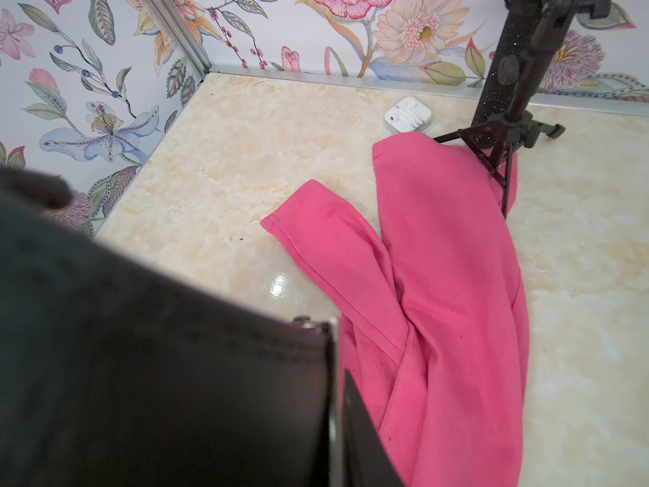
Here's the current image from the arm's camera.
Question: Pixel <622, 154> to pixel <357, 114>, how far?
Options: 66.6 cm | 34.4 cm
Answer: 34.4 cm

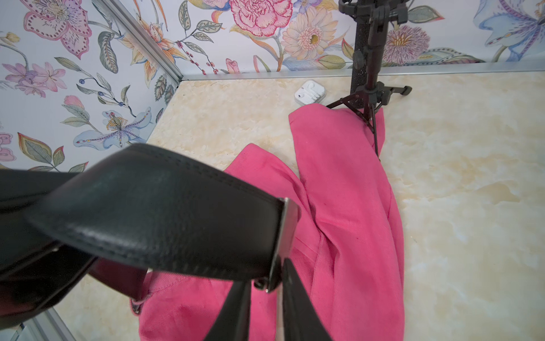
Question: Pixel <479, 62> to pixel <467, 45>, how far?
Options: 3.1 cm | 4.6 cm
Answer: 4.6 cm

